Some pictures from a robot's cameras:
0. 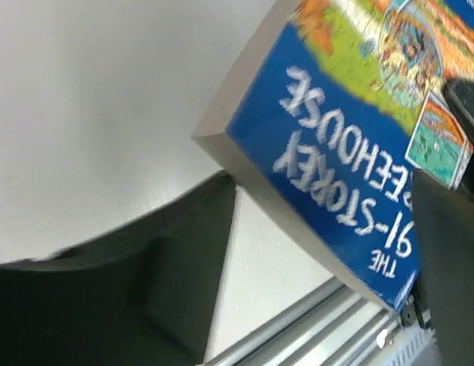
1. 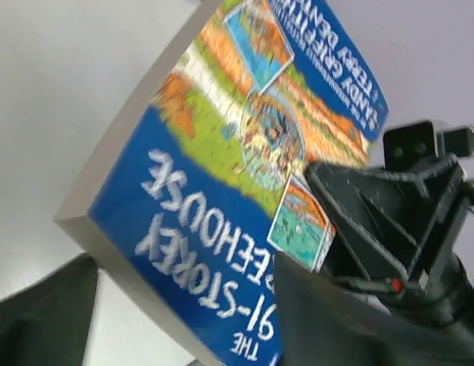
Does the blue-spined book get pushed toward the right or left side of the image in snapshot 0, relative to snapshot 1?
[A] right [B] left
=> [A]
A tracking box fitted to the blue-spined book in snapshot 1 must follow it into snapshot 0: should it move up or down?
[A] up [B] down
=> [A]
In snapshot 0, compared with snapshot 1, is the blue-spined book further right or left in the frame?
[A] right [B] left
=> [A]
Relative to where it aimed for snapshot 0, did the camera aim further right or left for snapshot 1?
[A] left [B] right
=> [B]
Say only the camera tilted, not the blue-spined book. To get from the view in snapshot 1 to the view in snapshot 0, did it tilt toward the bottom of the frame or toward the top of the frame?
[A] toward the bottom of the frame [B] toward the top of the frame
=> [A]
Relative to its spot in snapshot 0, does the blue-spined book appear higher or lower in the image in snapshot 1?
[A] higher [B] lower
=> [B]
